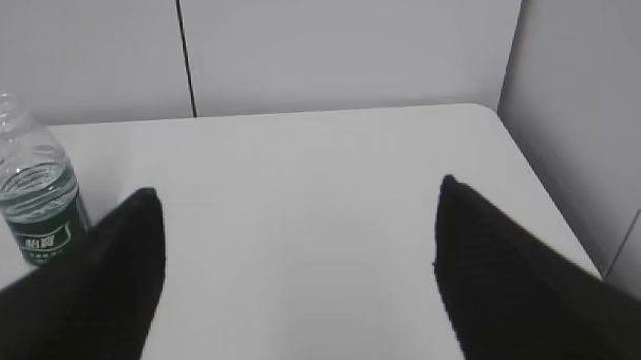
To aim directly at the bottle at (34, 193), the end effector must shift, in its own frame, down.
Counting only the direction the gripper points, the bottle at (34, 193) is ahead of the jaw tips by 0.236 metres.
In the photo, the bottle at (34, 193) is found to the left of the gripper.
